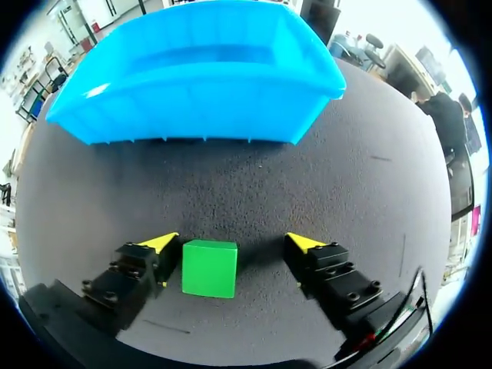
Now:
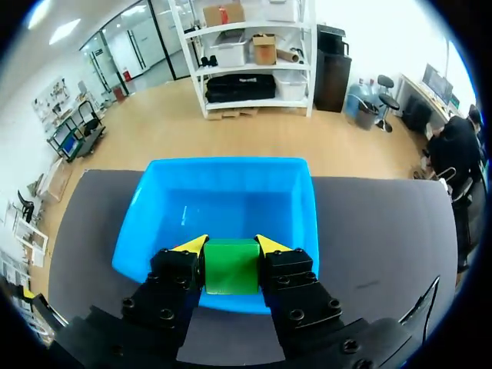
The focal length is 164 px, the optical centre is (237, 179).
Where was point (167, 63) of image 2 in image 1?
[140, 8]
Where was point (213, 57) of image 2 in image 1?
out of view
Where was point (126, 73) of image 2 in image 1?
[95, 25]
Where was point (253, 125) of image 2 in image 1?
hidden
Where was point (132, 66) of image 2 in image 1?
[102, 17]
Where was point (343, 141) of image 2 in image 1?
hidden
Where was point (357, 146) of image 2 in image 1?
hidden
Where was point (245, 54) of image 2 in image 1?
out of view
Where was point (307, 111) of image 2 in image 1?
hidden
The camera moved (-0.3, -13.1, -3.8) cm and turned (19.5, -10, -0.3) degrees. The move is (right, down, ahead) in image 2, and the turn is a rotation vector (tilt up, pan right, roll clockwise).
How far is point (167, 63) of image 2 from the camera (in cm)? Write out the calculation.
Match in image 1: (140, 8)
Lens distortion: too large to triangulate
Estimated depth: about 245.9 cm
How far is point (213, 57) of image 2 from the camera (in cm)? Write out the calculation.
Match in image 1: out of view, so can't triangulate
Estimated depth: about 117.8 cm
